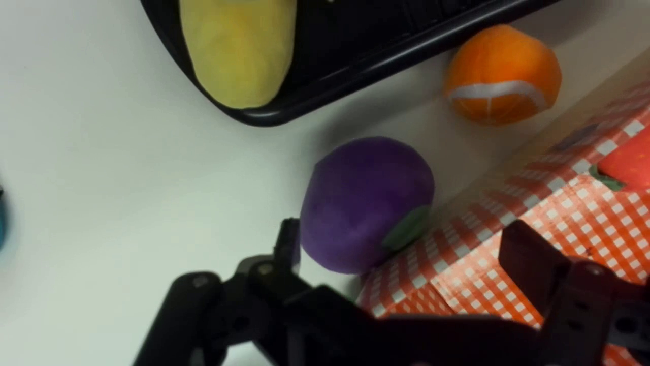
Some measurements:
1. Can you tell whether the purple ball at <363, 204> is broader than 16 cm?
no
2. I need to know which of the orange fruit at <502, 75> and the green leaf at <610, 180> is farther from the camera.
the green leaf
